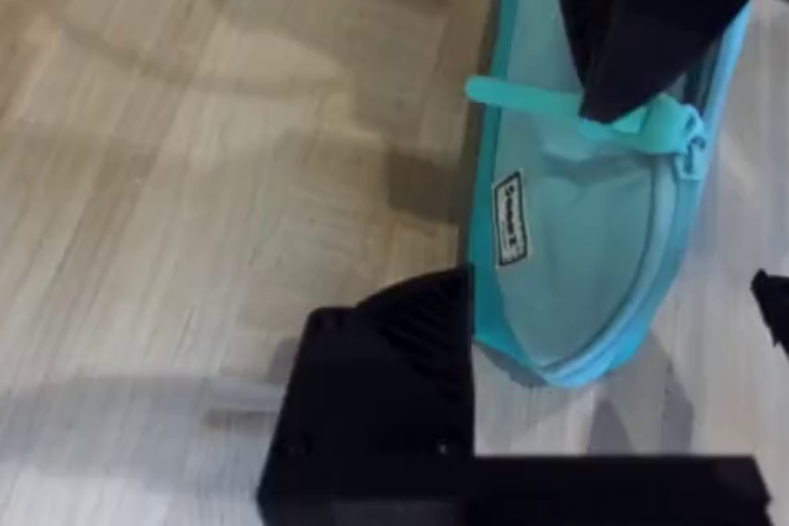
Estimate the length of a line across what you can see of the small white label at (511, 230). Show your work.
Real span: about 3.4 cm
Endpoints: (508, 178), (513, 264)
Span in pixels = sqrt((513 - 508)^2 + (264 - 178)^2) = 86 px
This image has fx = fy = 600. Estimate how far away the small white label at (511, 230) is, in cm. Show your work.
Depth = focal length * real span / span in pixels = 600 * 3.4 / 86 = 23.7 cm
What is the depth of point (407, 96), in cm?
27.2
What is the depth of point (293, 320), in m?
0.227
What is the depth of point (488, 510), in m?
0.101
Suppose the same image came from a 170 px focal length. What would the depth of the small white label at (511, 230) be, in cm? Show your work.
Depth = focal length * real span / span in pixels = 170 * 3.4 / 86 = 6.7 cm
